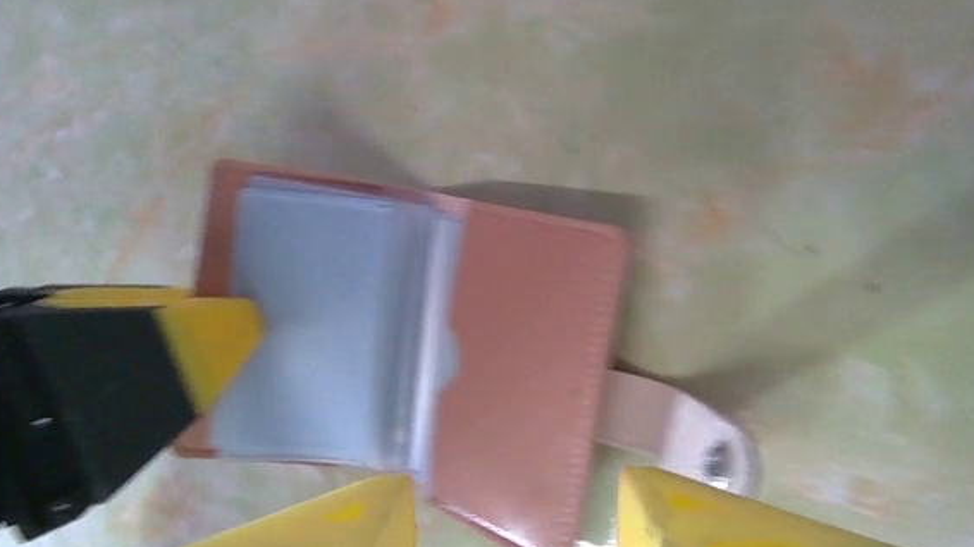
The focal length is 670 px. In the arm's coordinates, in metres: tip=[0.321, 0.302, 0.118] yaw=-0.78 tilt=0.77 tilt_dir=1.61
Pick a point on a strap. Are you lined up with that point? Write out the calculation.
Strap: pixel (678, 429)
Spot straight below the gripper: (741, 390)
Gap right in the picture ~ -0.017 m
Gap up in the picture ~ -0.013 m
Picture right, in the arm's axes = (cos(yaw), sin(yaw)) = (cos(-0.78), sin(-0.78)) = (0.711, -0.703)
Picture up, in the arm's axes = (-sin(yaw), cos(yaw)) = (0.703, 0.711)
Move = gap right * picture right + gap up * picture up = -0.017 * (0.711, -0.703) + (-0.013) * (0.703, 0.711) = (-0.021, 0.003) m
New position = tip + move = (0.321, 0.302) + (-0.021, 0.003) = (0.300, 0.305) m
Length of the move = sqrt((-0.021)**2 + 0.003**2) = 0.021 m
Lined up (within 0.02 m)? 0.021 >= 0.02, so no
